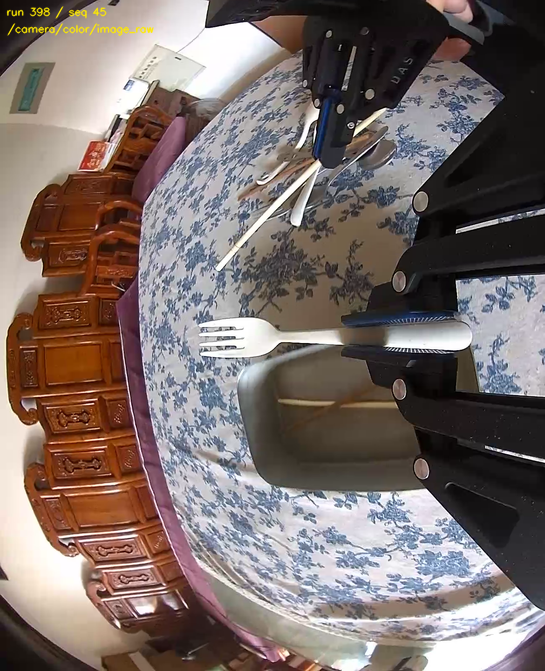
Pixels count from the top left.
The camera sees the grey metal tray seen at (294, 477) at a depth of 22.7 centimeters.
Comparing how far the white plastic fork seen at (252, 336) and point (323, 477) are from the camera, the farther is point (323, 477).
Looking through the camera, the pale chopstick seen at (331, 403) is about 24.4 centimeters away.
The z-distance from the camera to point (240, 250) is 33.2 centimeters.
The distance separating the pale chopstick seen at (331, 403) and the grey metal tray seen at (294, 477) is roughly 8.4 centimeters.
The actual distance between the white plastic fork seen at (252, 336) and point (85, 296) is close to 124.4 centimeters.
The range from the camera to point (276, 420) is 27.5 centimeters.
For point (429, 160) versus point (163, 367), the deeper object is point (163, 367).
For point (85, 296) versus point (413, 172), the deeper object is point (85, 296).
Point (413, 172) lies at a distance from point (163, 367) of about 52.3 centimeters.
